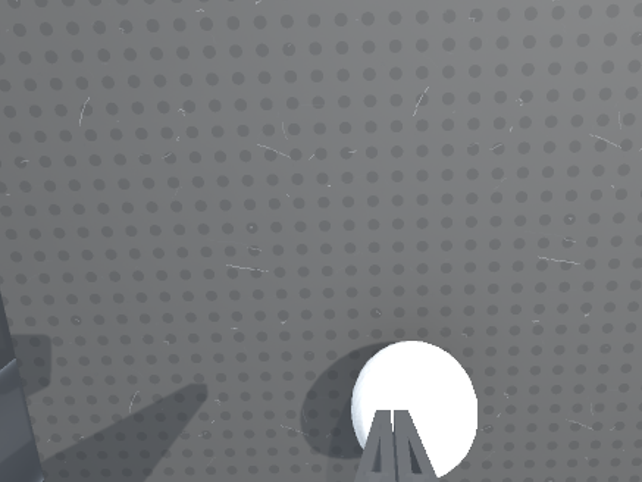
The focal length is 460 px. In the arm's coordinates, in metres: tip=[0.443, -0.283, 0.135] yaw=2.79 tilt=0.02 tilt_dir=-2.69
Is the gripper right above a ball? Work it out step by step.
Ball: pixel (420, 393)
Spot straight below the gripper: (379, 242)
Gap right in the image ~ 0.017 m
Gap up in the image ~ -0.047 m
Image right, in the arm's axes = (cos(yaw), sin(yaw)) = (cos(2.79), sin(2.79)) = (-0.939, 0.344)
Image up, in the arm's axes = (-sin(yaw), cos(yaw)) = (-0.344, -0.939)
Move = gap right * image right + gap up * image up = 0.017 * (-0.939, 0.344) + (-0.047) * (-0.344, -0.939) = (0.000, 0.050) m
Target = tip + move = (0.443, -0.283) + (0.000, 0.050) = (0.443, -0.233) m
Length of the move = sqrt(0.000**2 + 0.050**2) = 0.050 m
Lined up (within 0.02 m)? 0.050 >= 0.02, so no
